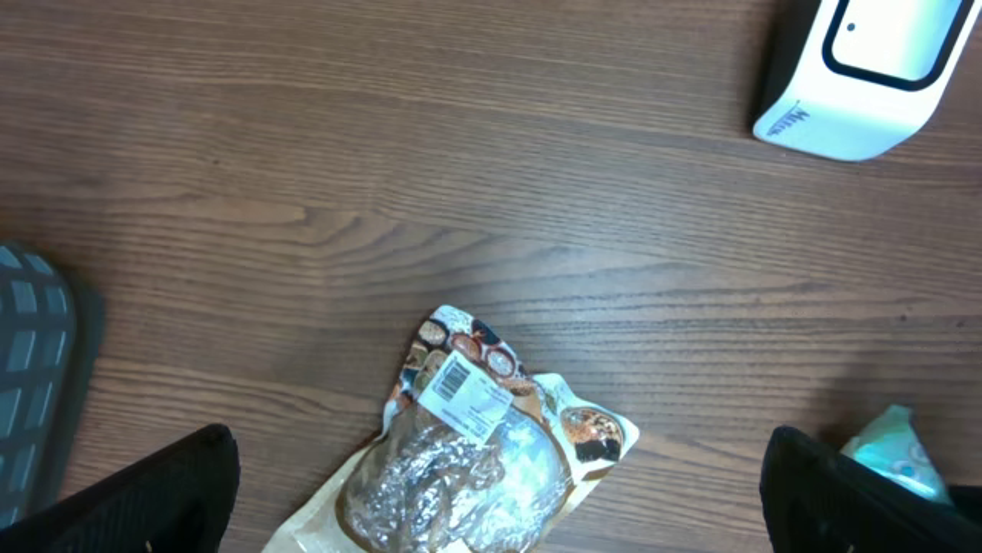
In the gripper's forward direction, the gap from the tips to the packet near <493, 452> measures 15.8 centimetres.
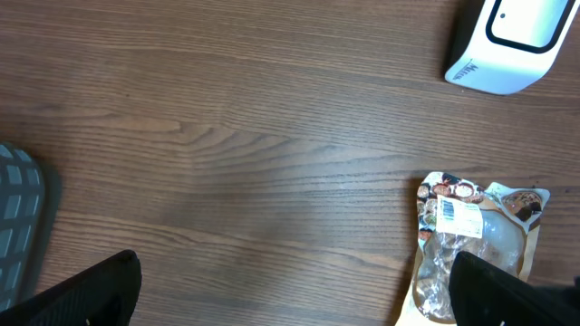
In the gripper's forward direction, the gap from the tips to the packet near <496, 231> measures 20.3 centimetres.
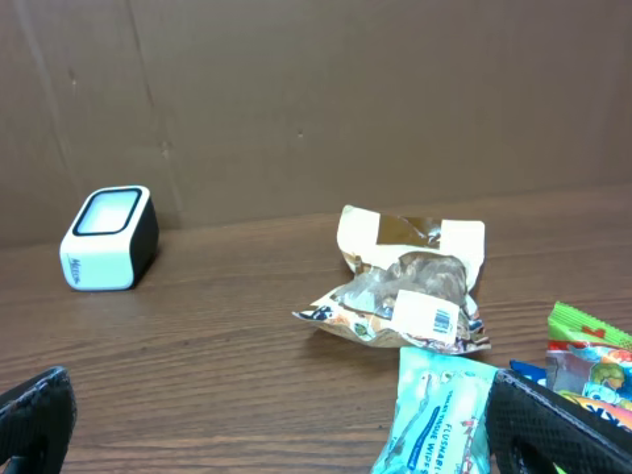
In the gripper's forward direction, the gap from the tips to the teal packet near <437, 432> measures 10.4 centimetres.
